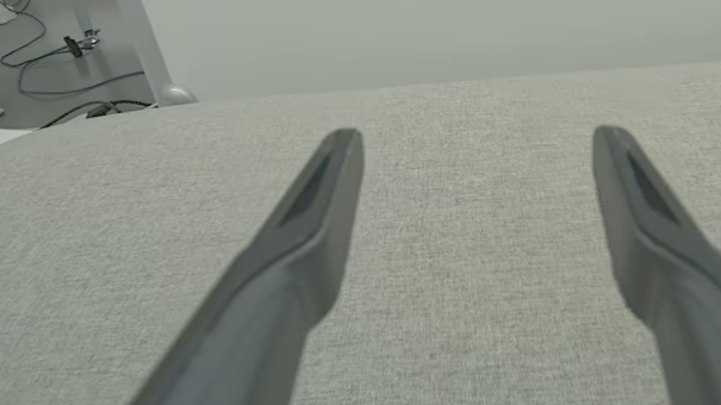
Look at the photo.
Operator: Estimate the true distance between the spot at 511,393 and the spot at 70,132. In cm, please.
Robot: 36.3 centimeters or so.
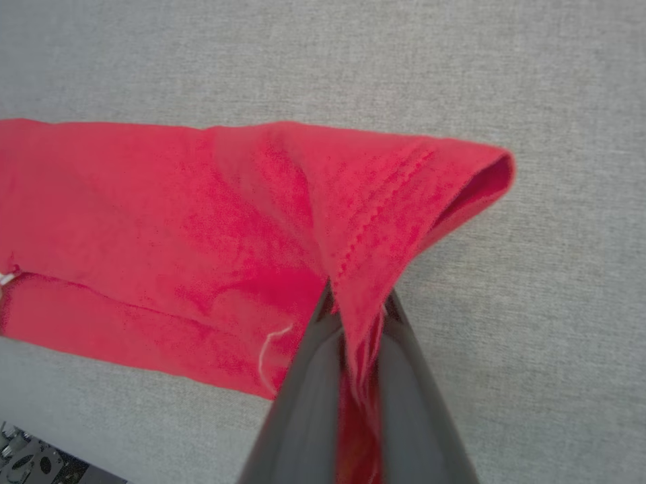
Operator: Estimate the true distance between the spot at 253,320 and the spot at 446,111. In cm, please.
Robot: 13.7 centimeters or so.
